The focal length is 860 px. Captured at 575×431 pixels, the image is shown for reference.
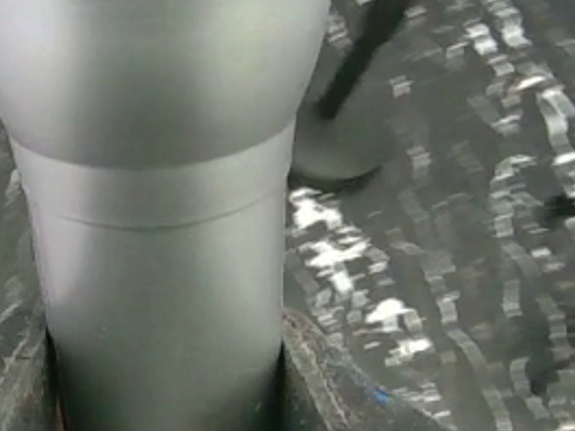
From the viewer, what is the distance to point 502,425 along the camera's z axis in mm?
556

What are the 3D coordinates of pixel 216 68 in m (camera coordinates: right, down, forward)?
(-0.007, -0.015, 0.087)

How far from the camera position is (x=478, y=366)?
1.877 ft

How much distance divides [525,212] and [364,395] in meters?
0.576

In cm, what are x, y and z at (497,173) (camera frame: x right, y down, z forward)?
(15.5, -3.2, 66.4)

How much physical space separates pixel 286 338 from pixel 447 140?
0.559 metres

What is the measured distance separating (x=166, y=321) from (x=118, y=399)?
1.5 centimetres

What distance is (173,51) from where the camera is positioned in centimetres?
8.4

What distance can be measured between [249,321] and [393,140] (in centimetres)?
54.7

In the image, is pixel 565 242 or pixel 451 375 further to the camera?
pixel 565 242

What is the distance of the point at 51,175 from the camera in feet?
0.316

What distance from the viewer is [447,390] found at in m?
0.556

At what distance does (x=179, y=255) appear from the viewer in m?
0.101

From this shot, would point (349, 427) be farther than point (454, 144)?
No

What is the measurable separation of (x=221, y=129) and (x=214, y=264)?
19 millimetres

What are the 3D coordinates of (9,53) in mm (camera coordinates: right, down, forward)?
(-29, -17, 87)

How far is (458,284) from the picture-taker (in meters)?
0.601

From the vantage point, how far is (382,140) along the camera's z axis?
62.4 centimetres

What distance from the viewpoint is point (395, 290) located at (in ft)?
1.907

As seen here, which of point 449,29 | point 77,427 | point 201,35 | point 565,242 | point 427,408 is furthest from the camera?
point 449,29

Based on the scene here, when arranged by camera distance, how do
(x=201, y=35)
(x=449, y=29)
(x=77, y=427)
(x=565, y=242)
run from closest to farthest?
1. (x=201, y=35)
2. (x=77, y=427)
3. (x=565, y=242)
4. (x=449, y=29)

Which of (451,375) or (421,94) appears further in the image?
(421,94)
